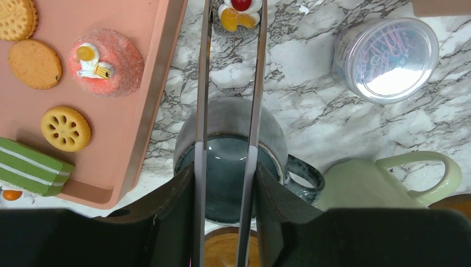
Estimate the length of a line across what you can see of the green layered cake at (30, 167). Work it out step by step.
True size ≈ 3.4 cm
Edge pixels: (22, 188), (37, 151)
Apparent size = √((37 − 22)² + (188 − 151)²) = 40 px
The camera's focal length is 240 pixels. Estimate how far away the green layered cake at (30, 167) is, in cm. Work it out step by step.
Depth = focal length × true size ÷ apparent size = 240 × 3.4 ÷ 40 = 20.4 cm
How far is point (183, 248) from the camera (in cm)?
9.7
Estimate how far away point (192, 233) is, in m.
0.12
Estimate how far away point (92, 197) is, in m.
0.25
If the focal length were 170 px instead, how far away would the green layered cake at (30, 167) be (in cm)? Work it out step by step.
Depth = focal length × true size ÷ apparent size = 170 × 3.4 ÷ 40 = 14.4 cm
